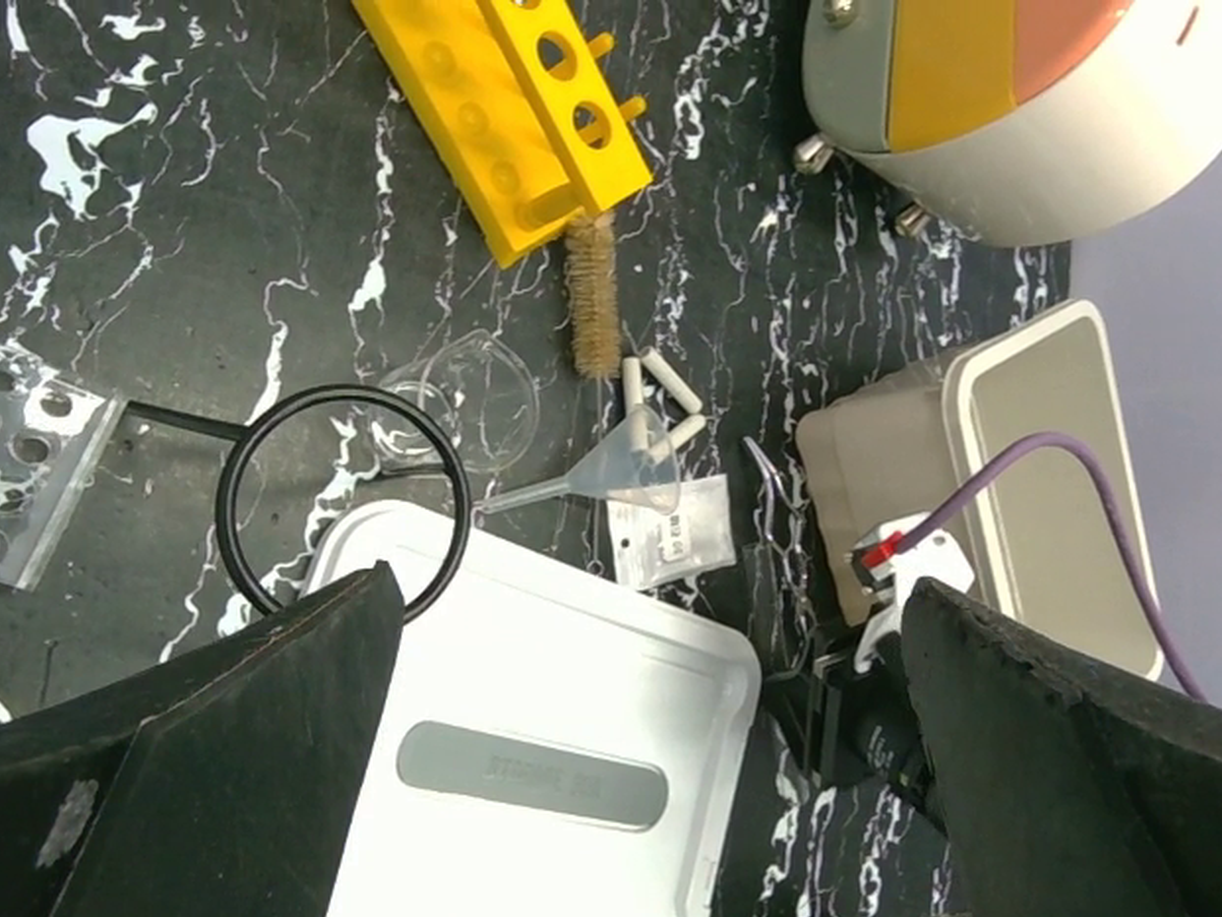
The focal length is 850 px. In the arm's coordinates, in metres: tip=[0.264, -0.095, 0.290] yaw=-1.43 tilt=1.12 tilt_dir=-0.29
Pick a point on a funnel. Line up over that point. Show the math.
Funnel: at (628, 467)
Spot straight below the gripper: (219, 560)
Offset right in the image ≈ 0.213 m
Offset up in the image ≈ 0.053 m
Image right, in the arm's axes = (cos(yaw), sin(yaw)) = (cos(-1.43), sin(-1.43)) = (0.140, -0.990)
Image up, in the arm's axes = (-sin(yaw), cos(yaw)) = (0.990, 0.140)
Move = offset right * image right + offset up * image up = 0.213 * (0.140, -0.990) + 0.053 * (0.990, 0.140) = (0.082, -0.203) m
Goal = tip + move = (0.264, -0.095) + (0.082, -0.203) = (0.346, -0.298) m
Distance to move = sqrt(0.082^2 + (-0.203)^2) = 0.219 m
Lined up before moving (within 0.02 m)? 0.219 >= 0.02, so no
